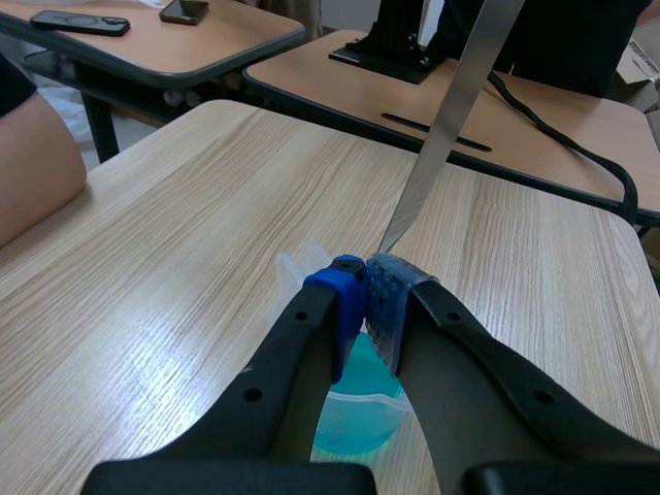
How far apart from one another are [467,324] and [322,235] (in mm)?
332

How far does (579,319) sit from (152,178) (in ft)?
1.507

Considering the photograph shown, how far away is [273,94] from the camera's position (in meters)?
0.666

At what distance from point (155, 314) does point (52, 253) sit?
0.120 metres

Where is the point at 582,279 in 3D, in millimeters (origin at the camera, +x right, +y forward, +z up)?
(255, 412, -25)

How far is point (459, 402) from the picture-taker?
8.0 centimetres

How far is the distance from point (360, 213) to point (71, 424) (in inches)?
12.42

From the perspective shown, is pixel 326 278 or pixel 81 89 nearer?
pixel 326 278

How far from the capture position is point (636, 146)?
2.245 feet

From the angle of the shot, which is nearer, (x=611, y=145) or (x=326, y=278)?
(x=326, y=278)

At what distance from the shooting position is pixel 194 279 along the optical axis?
350mm

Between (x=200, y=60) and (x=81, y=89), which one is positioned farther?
(x=81, y=89)

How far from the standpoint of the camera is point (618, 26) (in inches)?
30.33

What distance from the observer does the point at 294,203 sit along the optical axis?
0.448 meters

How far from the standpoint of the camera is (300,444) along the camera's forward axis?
7.8 cm

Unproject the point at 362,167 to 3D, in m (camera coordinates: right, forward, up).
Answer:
(0.037, 0.523, 0.114)

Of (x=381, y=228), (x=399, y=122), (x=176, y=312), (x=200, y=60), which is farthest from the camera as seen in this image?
(x=200, y=60)

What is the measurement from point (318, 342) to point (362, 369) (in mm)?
197

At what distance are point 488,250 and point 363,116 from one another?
1.029ft

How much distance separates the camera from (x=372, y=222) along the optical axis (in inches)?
17.33

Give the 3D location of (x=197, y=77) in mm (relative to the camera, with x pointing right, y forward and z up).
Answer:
(-238, 706, 312)

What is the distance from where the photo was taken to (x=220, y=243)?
0.386m

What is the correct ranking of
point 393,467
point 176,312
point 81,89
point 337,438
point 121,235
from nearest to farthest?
point 337,438 < point 393,467 < point 176,312 < point 121,235 < point 81,89
